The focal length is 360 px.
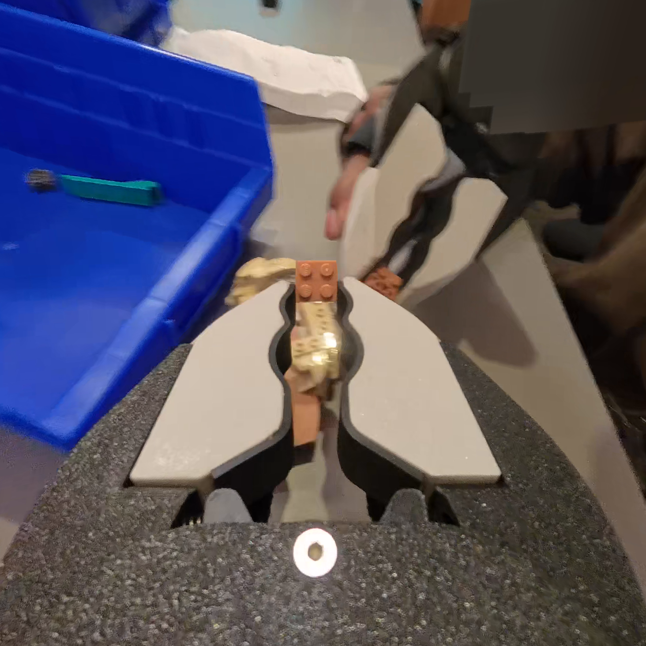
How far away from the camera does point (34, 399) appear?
0.183m

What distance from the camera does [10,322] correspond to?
0.204m

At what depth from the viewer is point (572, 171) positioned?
1.148 feet

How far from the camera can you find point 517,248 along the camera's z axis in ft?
1.030

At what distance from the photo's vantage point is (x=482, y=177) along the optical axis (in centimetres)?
18.8

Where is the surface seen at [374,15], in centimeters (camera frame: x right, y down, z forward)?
(13.5, -80.8, 90.3)

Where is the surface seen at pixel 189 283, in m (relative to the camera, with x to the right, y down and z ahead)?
(-0.068, -0.021, 0.181)

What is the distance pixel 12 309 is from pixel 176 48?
32.3 cm

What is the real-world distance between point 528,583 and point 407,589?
1.6 centimetres

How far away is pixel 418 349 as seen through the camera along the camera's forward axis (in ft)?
0.305

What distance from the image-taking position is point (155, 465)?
66 millimetres

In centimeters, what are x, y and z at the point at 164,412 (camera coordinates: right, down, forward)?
(-3.4, 1.9, 7.6)

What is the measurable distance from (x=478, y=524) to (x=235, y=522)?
39 mm

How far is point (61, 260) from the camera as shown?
0.235 meters

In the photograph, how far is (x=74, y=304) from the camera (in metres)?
0.217
